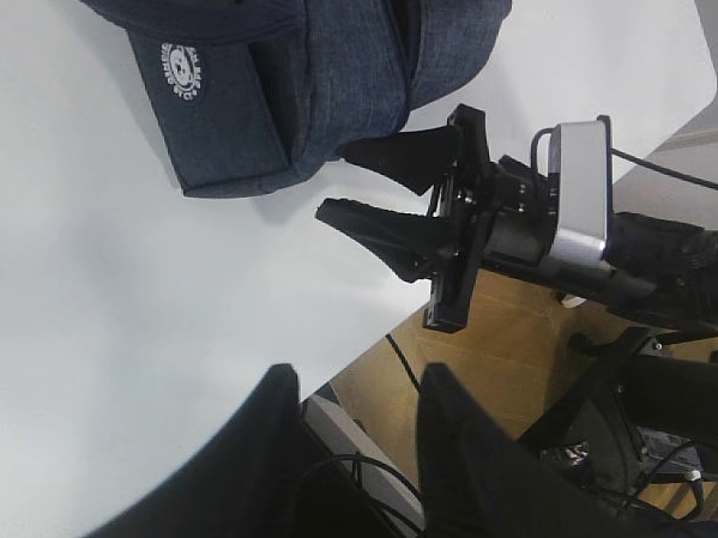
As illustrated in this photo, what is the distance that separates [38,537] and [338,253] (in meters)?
0.250

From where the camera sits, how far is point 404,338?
138.6 cm

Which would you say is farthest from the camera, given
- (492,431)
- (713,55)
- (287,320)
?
(713,55)

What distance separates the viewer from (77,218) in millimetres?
337

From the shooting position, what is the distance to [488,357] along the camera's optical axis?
1537mm

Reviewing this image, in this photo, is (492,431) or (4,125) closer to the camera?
(492,431)

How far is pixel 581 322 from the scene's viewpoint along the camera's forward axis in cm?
173.3

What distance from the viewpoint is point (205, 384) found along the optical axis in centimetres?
38.2

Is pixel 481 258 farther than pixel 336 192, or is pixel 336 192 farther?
pixel 336 192

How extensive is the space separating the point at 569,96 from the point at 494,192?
13.55 inches

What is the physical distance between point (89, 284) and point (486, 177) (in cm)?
23.1

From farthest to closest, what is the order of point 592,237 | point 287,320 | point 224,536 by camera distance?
point 287,320, point 592,237, point 224,536

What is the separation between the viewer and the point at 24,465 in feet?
1.073

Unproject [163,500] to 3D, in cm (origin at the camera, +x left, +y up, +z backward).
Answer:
(2.4, -2.8, -7.3)

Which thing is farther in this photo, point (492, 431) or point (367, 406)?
point (367, 406)

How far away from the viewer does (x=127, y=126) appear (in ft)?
1.150

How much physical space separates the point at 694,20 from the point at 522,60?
0.306m

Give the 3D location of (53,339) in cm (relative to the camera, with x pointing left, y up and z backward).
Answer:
(17.2, -4.0, -33.3)

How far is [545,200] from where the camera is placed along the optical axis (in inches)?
11.74

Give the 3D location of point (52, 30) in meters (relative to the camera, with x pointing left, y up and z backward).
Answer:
(0.172, 0.134, -0.327)

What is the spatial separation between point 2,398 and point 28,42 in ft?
0.638

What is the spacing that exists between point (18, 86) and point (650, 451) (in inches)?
24.40

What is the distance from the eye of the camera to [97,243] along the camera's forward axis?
34.4cm
